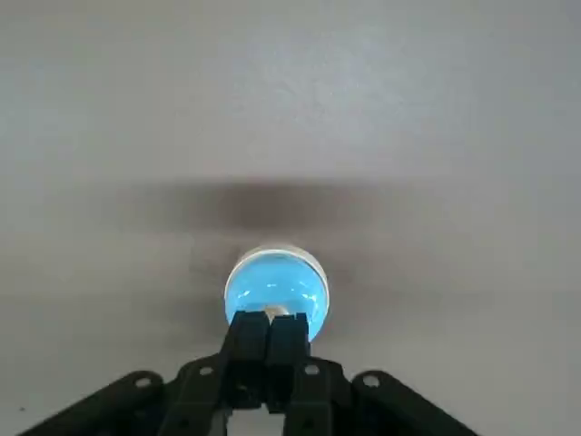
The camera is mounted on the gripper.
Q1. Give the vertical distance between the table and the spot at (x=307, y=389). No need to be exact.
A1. 0.12 meters.

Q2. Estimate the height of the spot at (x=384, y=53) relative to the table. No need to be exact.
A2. 0.00 meters.

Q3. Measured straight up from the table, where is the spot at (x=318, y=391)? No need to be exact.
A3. 0.13 meters.

